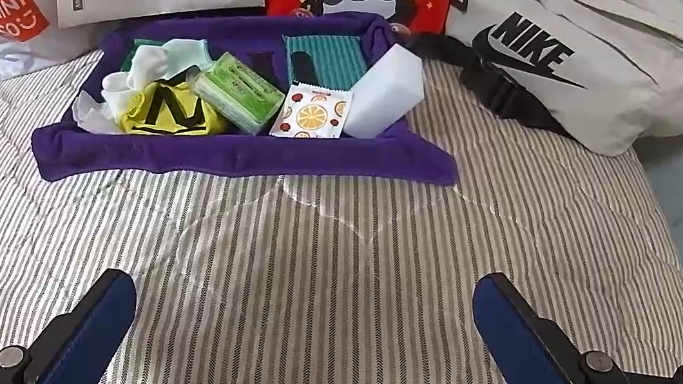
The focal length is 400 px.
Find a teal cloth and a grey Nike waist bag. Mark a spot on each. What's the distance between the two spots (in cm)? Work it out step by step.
Teal cloth: at (337, 62), depth ≈ 42.1 cm
Grey Nike waist bag: at (556, 19), depth ≈ 34.1 cm
Gap across the image ≈ 23.6 cm
Depth gap = 42.1 - 34.1 = 8.0 cm
Total distance = √(gap across the image² + depth gap²) = √(23.6² + 8.0²) = 24.9 cm
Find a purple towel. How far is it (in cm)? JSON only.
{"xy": [62, 149], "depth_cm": 33.3}
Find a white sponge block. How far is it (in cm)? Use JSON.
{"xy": [388, 91], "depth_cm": 31.5}
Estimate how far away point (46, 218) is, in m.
0.32
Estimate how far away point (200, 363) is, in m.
0.24
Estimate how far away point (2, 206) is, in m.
0.32
